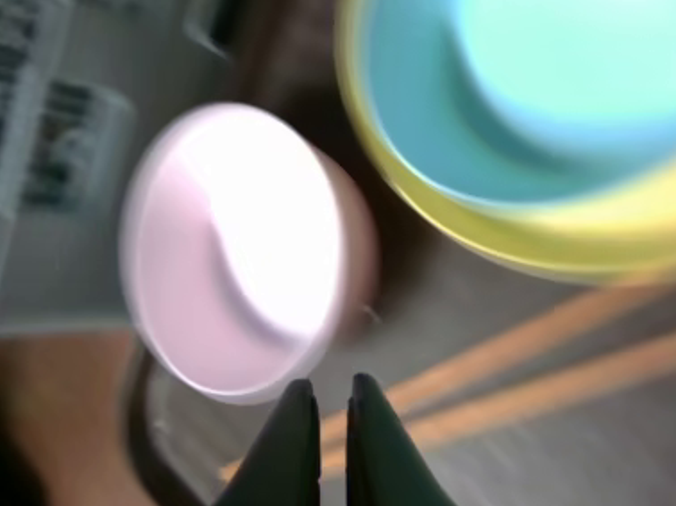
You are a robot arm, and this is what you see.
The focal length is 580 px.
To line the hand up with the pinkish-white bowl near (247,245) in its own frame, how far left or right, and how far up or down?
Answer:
Left: 3.7 cm / down: 6.1 cm.
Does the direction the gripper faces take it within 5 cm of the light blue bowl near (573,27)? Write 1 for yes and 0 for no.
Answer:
0
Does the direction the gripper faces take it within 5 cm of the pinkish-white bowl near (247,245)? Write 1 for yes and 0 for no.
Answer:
0
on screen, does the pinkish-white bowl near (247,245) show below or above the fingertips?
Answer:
Above.
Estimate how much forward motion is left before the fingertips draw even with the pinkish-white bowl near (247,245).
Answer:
18.0 cm.
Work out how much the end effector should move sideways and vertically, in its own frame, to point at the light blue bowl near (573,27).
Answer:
Right: 8.9 cm / up: 4.6 cm.
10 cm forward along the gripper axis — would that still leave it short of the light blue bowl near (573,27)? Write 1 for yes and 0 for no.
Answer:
1
